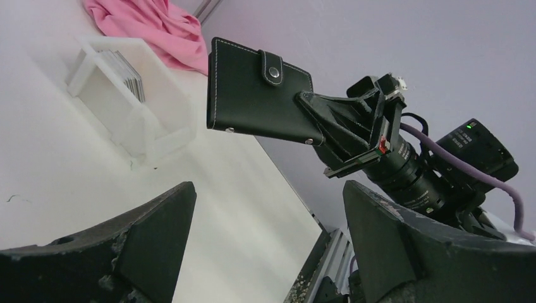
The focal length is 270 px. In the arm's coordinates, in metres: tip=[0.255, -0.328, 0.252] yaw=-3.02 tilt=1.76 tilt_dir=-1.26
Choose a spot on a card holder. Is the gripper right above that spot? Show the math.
Card holder: pixel (255, 83)
Going straight down, the gripper lands: below the image
Offset right in the image: about -0.022 m
Offset up in the image: about 0.101 m
Image right, in the arm's axes = (cos(yaw), sin(yaw)) = (cos(-3.02), sin(-3.02)) = (-0.993, -0.121)
Image up, in the arm's axes = (-sin(yaw), cos(yaw)) = (0.121, -0.993)
Move = offset right * image right + offset up * image up = -0.022 * (-0.993, -0.121) + 0.101 * (0.121, -0.993) = (0.034, -0.098) m
New position = tip + move = (0.255, -0.328) + (0.034, -0.098) = (0.289, -0.426) m
Distance to move = sqrt(0.034^2 + (-0.098)^2) = 0.104 m
Lined up (within 0.02 m)? 0.104 >= 0.02, so no
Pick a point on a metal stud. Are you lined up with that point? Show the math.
Metal stud: pixel (274, 72)
Going straight down, the gripper lands: below the image
Offset right in the image: about -0.013 m
Offset up in the image: about 0.115 m
Image right, in the arm's axes = (cos(yaw), sin(yaw)) = (cos(-3.02), sin(-3.02)) = (-0.993, -0.121)
Image up, in the arm's axes = (-sin(yaw), cos(yaw)) = (0.121, -0.993)
Move = offset right * image right + offset up * image up = -0.013 * (-0.993, -0.121) + 0.115 * (0.121, -0.993) = (0.027, -0.113) m
New position = tip + move = (0.255, -0.328) + (0.027, -0.113) = (0.282, -0.441) m
Distance to move = sqrt(0.027^2 + (-0.113)^2) = 0.116 m
Lined up (within 0.02 m)? 0.116 >= 0.02, so no
